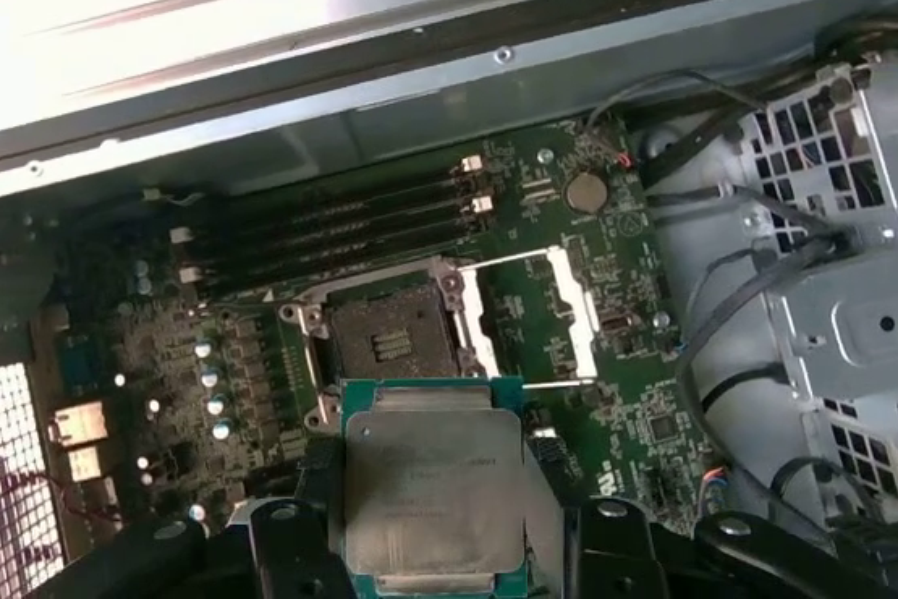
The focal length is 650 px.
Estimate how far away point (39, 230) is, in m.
0.275
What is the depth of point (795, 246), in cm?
31.6
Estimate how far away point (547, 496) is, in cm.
12.8
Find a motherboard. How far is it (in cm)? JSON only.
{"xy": [447, 238], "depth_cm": 32.6}
